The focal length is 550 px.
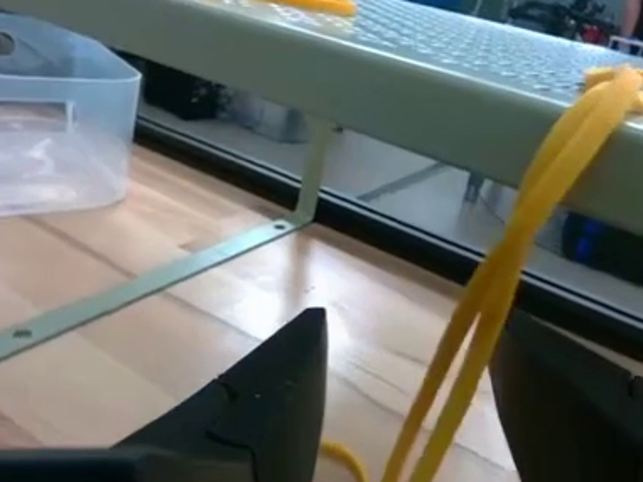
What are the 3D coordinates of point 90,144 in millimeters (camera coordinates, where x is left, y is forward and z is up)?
(134, 334, 57)

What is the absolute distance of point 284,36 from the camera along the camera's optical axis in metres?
0.095

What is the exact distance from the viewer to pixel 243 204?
1.324 feet

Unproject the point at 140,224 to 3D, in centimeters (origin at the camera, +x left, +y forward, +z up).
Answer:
(11.0, 34.9, 1.0)

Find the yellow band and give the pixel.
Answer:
(505,299)

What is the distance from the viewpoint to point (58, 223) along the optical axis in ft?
1.103

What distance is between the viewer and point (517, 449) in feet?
0.304

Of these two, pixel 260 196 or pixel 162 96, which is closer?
pixel 260 196

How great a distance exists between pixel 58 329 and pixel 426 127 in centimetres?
22.0

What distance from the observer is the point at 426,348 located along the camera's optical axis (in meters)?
0.282

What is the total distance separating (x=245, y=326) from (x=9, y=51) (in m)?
0.351

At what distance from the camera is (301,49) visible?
0.308 ft

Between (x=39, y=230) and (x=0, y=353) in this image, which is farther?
(x=39, y=230)

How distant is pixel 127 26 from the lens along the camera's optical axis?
4.49 inches

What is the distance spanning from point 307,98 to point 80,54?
1.373 feet

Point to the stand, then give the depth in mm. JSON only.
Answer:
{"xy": [336, 61], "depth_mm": 91}

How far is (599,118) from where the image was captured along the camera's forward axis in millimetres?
68

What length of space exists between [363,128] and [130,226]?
0.282 metres

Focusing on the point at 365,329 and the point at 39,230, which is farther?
the point at 39,230
